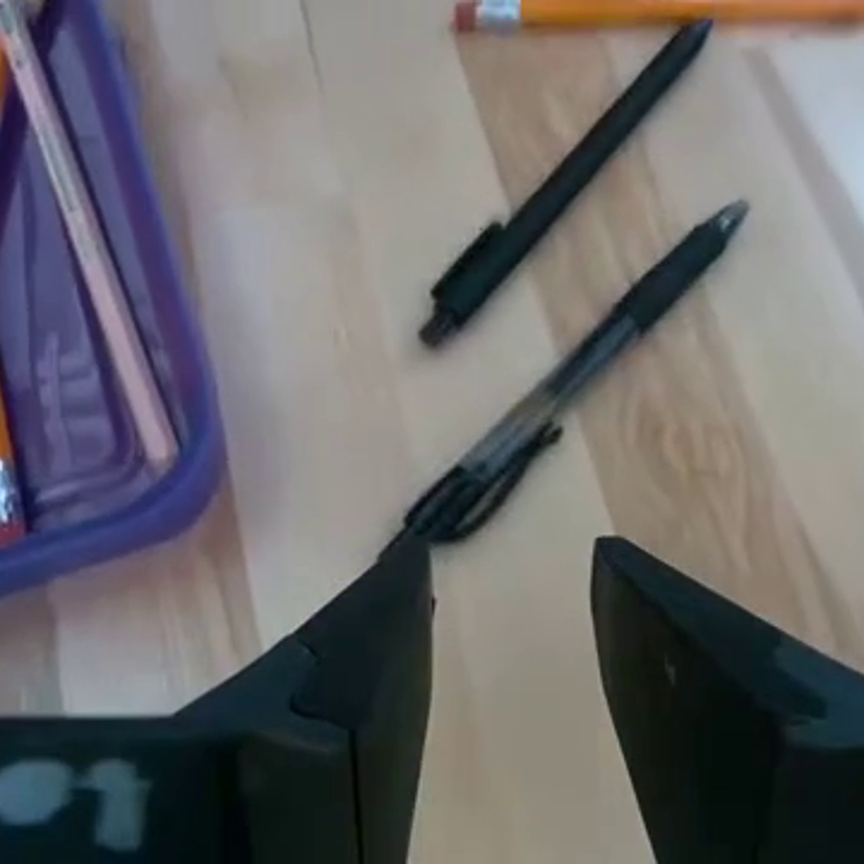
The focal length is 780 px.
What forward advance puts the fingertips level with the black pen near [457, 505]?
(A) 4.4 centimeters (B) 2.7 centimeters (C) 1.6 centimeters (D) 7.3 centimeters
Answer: D
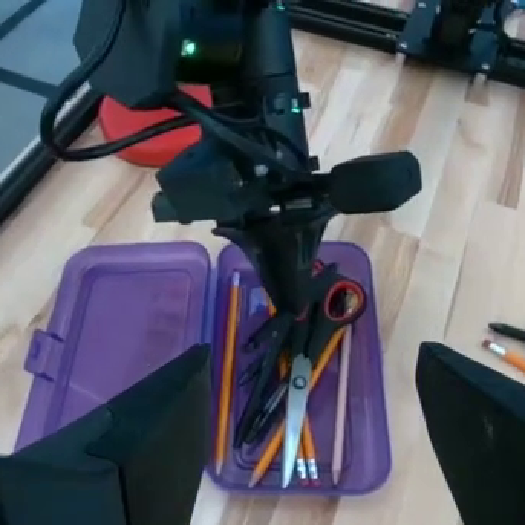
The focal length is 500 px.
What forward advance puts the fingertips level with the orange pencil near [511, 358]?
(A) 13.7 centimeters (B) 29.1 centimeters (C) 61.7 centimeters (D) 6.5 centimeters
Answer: B
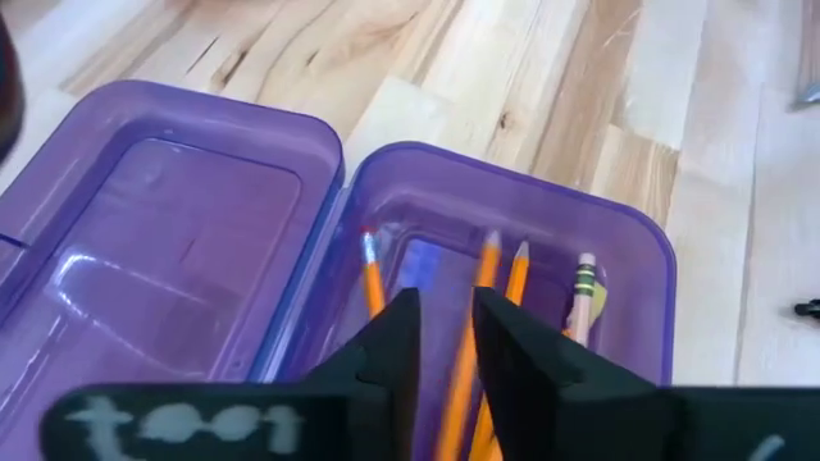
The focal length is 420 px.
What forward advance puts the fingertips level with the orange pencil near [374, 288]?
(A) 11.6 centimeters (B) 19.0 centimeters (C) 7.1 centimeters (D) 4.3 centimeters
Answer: C
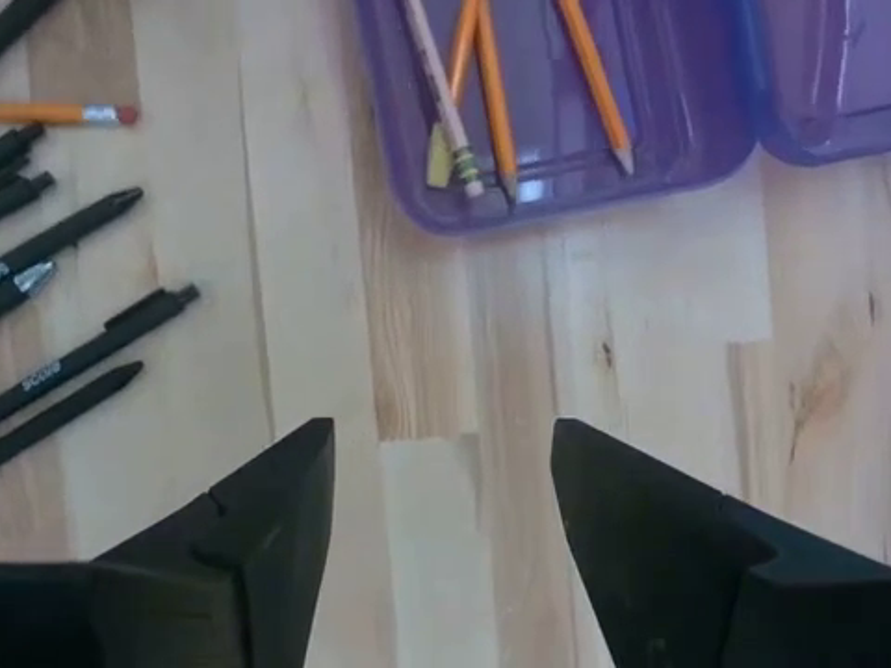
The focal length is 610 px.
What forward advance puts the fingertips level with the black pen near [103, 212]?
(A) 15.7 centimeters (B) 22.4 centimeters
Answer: A
